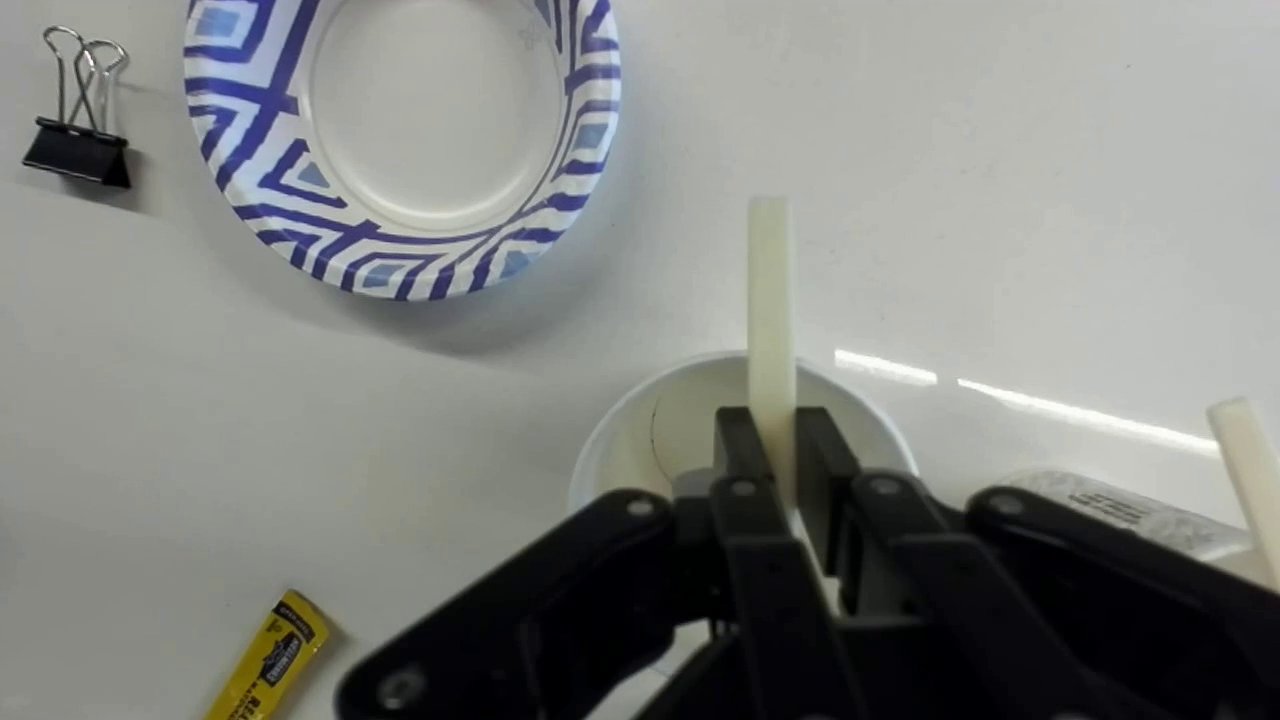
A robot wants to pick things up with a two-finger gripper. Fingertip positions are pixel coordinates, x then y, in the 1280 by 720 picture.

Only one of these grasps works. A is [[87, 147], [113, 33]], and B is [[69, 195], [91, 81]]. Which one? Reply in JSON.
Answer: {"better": "B", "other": "finger_hits_object"}

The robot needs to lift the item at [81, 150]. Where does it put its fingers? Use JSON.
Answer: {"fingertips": [[87, 207], [100, 75]]}

